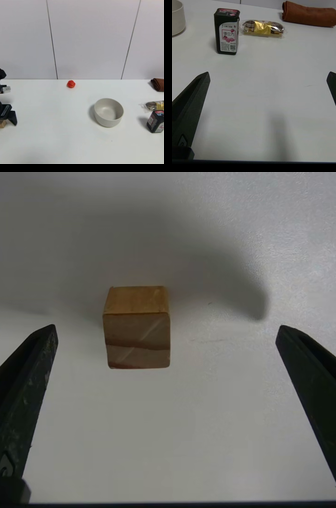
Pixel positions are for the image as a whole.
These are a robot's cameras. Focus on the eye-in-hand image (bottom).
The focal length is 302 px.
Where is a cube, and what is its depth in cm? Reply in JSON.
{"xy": [136, 327], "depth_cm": 11.3}
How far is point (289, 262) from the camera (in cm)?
12.6
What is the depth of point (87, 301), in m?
0.139
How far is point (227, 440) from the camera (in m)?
0.189
